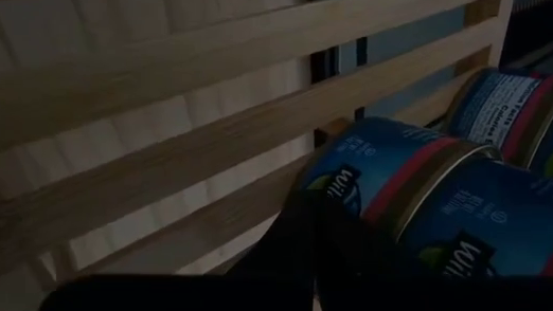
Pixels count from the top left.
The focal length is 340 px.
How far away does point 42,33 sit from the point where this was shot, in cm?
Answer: 19.8 cm
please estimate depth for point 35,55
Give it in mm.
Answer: 200 mm
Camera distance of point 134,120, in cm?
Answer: 24.9 cm
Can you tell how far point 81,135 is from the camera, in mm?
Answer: 231 mm
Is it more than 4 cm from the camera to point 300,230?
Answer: Yes
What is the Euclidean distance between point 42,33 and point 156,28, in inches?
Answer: 2.6 in
